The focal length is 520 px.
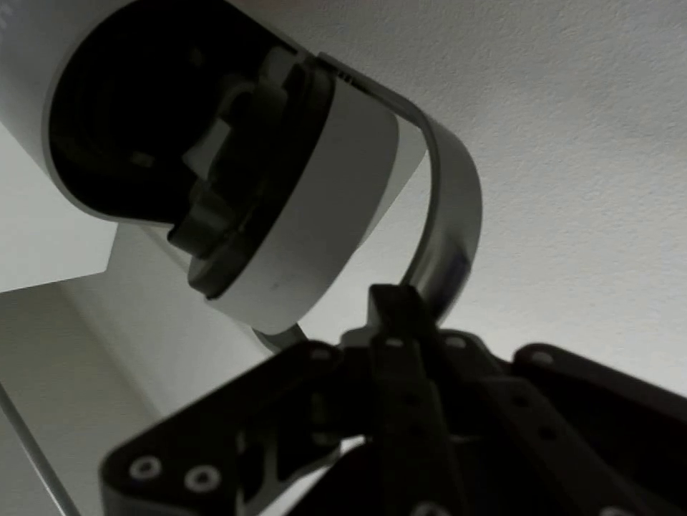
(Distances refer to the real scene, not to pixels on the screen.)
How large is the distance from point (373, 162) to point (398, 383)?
3.97 inches

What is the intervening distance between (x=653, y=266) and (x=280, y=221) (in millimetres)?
454

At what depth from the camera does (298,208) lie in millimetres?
179

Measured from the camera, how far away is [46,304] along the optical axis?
1058mm

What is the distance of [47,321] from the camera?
103.3 centimetres

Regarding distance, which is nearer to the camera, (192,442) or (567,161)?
(192,442)

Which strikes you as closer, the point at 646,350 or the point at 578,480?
the point at 578,480

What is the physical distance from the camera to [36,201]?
518 millimetres

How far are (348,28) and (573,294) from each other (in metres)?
0.393

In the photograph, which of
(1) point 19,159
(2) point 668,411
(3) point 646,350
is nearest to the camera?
(2) point 668,411

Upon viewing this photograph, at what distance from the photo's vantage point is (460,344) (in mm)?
130

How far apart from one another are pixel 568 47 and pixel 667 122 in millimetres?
110

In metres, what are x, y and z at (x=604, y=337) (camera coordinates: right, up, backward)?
(0.261, -0.080, -0.550)

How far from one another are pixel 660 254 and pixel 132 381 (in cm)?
92.7

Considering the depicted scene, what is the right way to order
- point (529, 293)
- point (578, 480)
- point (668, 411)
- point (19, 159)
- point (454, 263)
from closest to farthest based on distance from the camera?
point (578, 480) < point (668, 411) < point (454, 263) < point (19, 159) < point (529, 293)

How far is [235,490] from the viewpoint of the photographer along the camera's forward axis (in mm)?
86

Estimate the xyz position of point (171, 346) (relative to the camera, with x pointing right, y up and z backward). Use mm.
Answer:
(-312, -160, -930)

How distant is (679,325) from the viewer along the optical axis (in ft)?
1.676

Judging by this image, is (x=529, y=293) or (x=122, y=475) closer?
(x=122, y=475)

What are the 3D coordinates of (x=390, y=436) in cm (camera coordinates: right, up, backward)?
(0.8, -2.9, -8.7)

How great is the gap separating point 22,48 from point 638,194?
0.505 m

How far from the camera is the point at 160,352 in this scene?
0.955 meters

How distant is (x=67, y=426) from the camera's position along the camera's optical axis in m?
0.919
